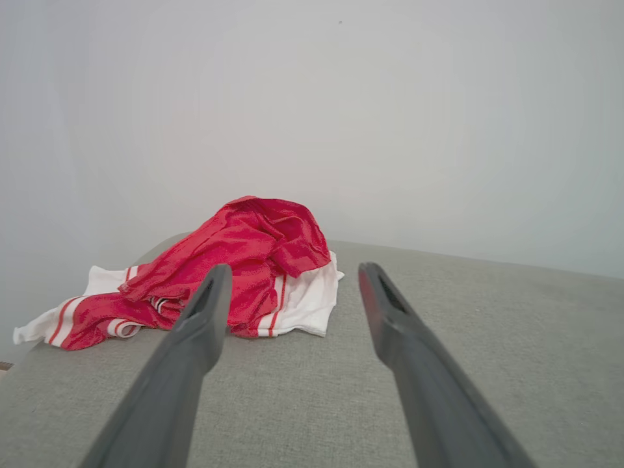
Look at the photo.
Query: Out of the point at column 373, row 202 and the point at column 305, row 27, which one is the farther away?
Result: The point at column 373, row 202.
Query: distance camera the point at column 119, row 188
Result: About 0.628 m.
Query: Looking at this photo, would you say the point at column 203, row 76 is nearer to the camera than the point at column 570, row 287? Write 1 for yes and 0 for no.
Result: 0
Query: Who's closer to the camera, the point at column 204, row 140 or the point at column 359, row 316?
Result: The point at column 359, row 316.
